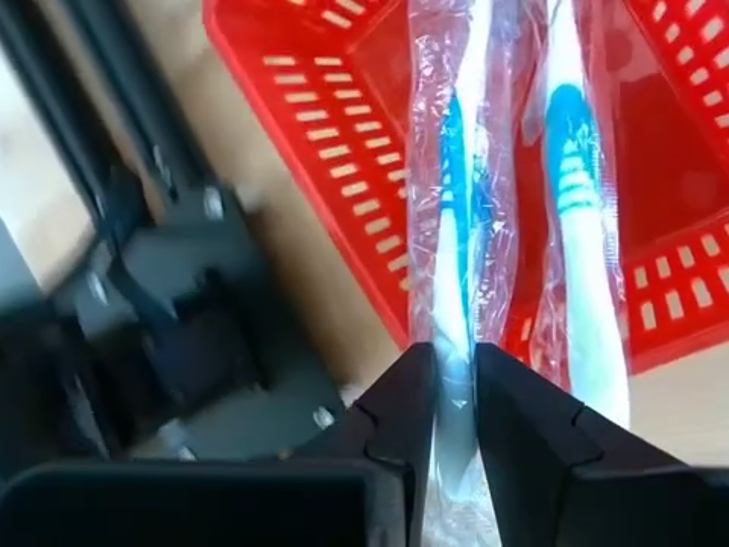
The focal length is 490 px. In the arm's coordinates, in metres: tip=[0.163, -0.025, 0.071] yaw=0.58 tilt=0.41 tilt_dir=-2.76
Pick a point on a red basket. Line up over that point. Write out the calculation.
Red basket: pixel (705, 183)
Spot straight below the gripper: (522, 271)
Offset right in the picture: about 0.056 m
Offset up in the picture: about 0.035 m
Picture right, in the arm's axes = (cos(yaw), sin(yaw)) = (cos(0.58), sin(0.58)) = (0.836, 0.548)
Picture up, in the arm's axes = (-sin(yaw), cos(yaw)) = (-0.548, 0.836)
Move = offset right * picture right + offset up * picture up = 0.056 * (0.836, 0.548) + 0.035 * (-0.548, 0.836) = (0.028, 0.060) m
Goal = tip + move = (0.163, -0.025) + (0.028, 0.060) = (0.191, 0.035) m
Length of the move = sqrt(0.028^2 + 0.060^2) = 0.066 m
Lined up to begin with (within 0.02 m)? 0.066 >= 0.02, so no
